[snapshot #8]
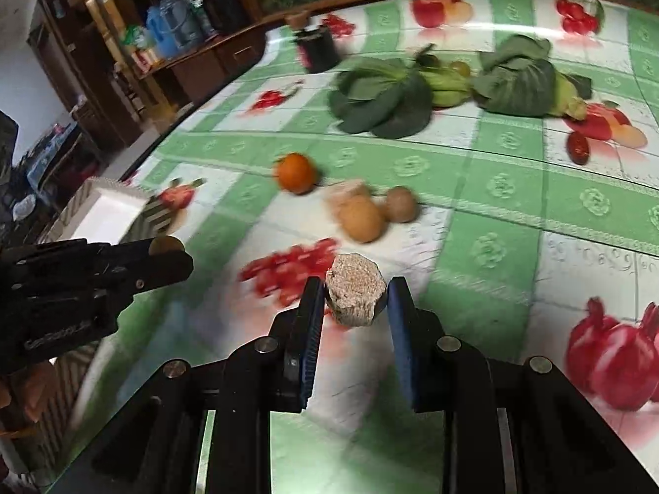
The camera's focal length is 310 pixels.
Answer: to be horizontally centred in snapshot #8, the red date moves left.
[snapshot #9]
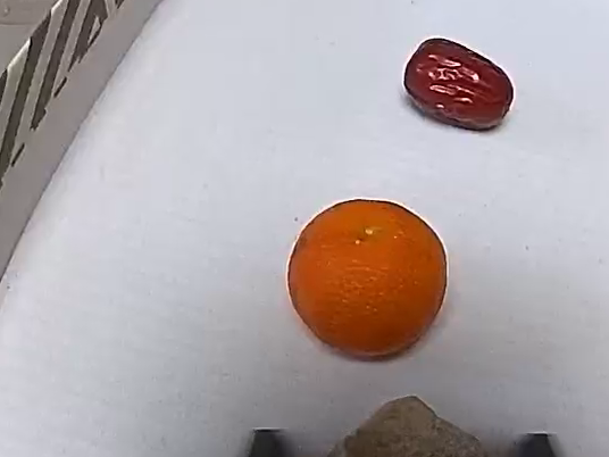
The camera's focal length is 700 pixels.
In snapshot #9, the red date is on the right.
